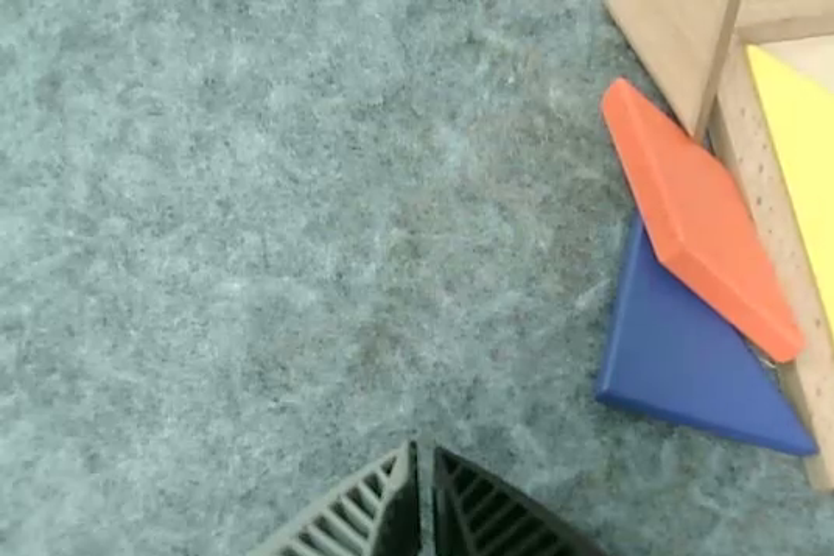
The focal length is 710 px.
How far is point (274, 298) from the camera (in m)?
0.14
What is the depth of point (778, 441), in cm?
14.2
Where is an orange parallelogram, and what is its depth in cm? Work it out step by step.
Position in the image: (699, 218)
Edges: (639, 91), (749, 339)
Apparent size = sqrt((749 - 639)**2 + (339 - 91)**2) = 271 px
Physical size ~ 5.9 cm
Depth = focal length * physical size / apparent size = 710 * 5.9 / 271 = 15.5 cm
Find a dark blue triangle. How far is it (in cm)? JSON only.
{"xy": [686, 358], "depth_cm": 14.1}
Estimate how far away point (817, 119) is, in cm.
15.6
